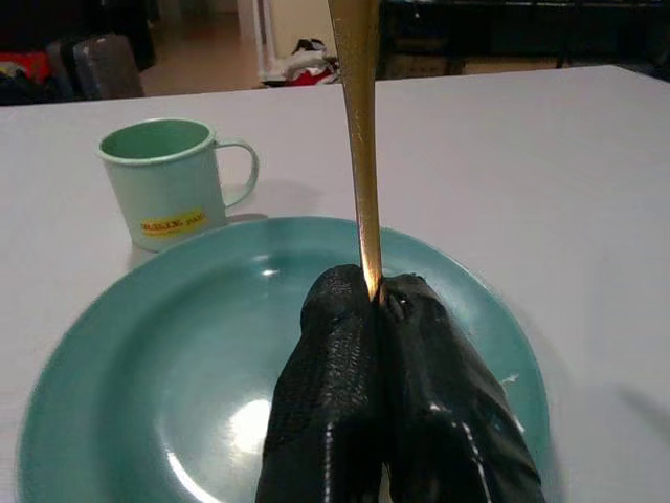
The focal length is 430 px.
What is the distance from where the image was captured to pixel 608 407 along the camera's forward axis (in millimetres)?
211

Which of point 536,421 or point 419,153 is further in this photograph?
point 419,153

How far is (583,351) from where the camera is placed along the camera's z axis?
239 mm

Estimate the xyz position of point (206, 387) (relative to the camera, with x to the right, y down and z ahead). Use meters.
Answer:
(-0.065, 0.067, 0.211)

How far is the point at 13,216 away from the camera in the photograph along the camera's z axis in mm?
342

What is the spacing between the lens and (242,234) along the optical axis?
0.270 metres

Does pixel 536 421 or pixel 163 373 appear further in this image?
pixel 163 373

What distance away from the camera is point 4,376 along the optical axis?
0.716ft

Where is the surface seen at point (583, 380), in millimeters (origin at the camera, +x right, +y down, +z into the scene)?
(129, 68, 223)

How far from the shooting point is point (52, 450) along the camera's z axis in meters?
0.164

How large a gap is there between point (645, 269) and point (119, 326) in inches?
13.15

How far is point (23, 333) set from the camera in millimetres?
241

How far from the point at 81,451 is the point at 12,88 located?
1.355 meters

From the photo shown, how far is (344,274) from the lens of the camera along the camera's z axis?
9.0 cm

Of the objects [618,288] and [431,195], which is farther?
[431,195]

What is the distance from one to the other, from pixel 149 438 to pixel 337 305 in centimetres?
15.4

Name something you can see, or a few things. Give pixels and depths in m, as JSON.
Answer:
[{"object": "plate", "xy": [158, 357], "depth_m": 0.217}, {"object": "gold handle", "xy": [361, 157], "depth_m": 0.093}]
